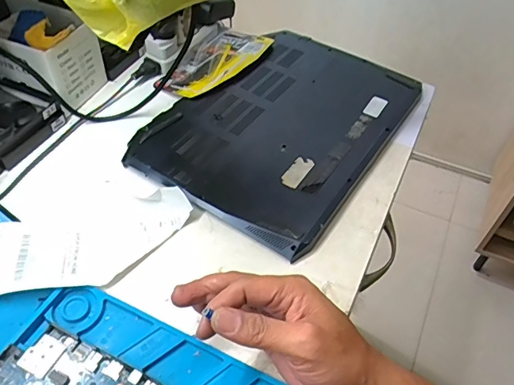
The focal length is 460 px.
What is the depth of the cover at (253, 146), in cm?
60.2
